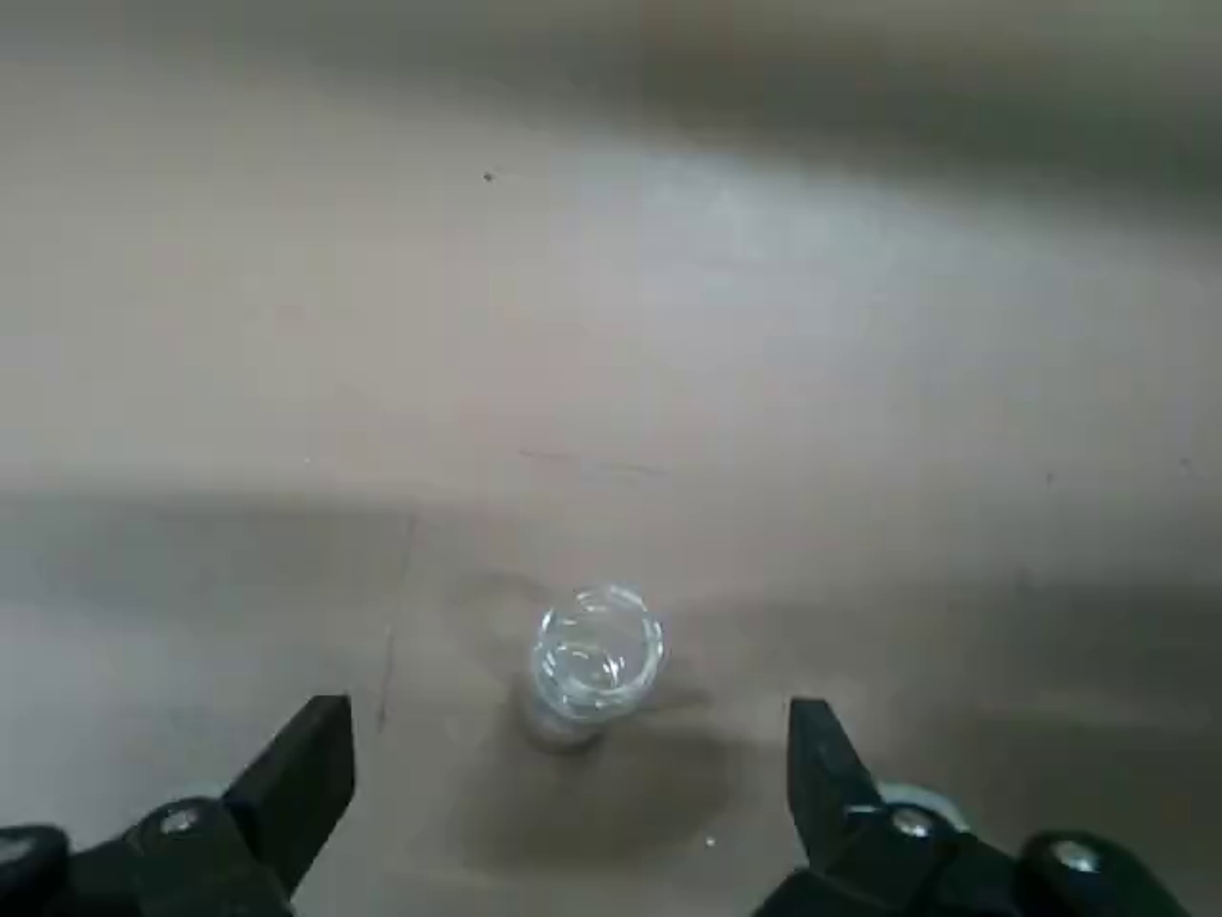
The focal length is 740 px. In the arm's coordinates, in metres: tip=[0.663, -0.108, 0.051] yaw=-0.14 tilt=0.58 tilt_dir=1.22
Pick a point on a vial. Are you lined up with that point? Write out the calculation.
Vial: at (596, 654)
Where the gripper would land: (563, 731)
Offset right in the picture ≈ 0.008 m
Offset up in the picture ≈ 0.019 m
Picture right, in the arm's axes = (cos(yaw), sin(yaw)) = (cos(-0.14), sin(-0.14)) = (0.990, -0.140)
Picture up, in the arm's axes = (-sin(yaw), cos(yaw)) = (0.140, 0.990)
Move = offset right × picture right + offset up × picture up = 0.008 × (0.990, -0.140) + 0.019 × (0.140, 0.990) = (0.011, 0.018) m
Goal = tip + move = (0.663, -0.108) + (0.011, 0.018) = (0.674, -0.090) m
Distance to move = √(0.011² + 0.018²) = 0.021 m
Lined up (within 0.02 m)? 0.021 ≥ 0.02, so no
